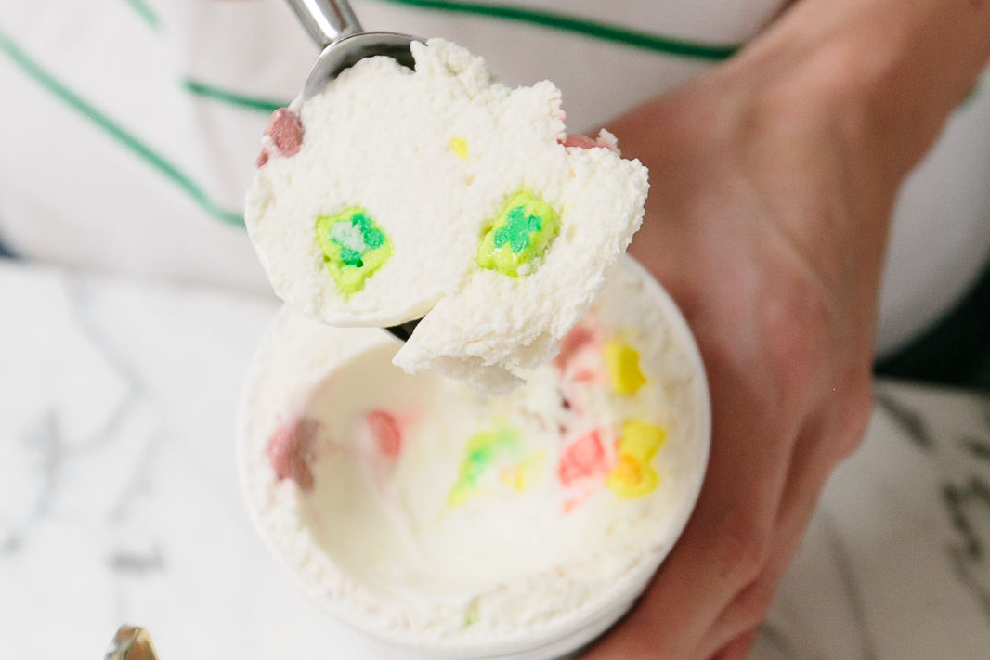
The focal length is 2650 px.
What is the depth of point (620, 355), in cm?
59.3
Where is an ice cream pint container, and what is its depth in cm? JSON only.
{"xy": [480, 485], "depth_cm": 61.7}
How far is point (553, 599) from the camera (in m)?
0.571
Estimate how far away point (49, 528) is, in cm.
67.7
